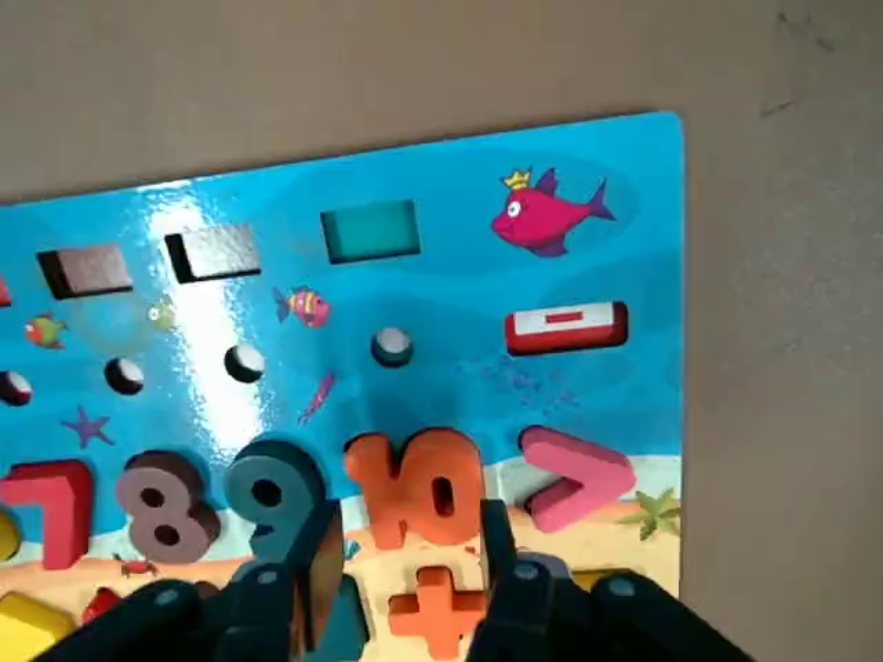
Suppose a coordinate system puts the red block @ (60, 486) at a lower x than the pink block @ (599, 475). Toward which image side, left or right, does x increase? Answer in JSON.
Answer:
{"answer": "right"}
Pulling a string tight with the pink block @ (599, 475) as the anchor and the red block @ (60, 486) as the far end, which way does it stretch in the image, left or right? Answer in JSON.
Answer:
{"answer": "left"}
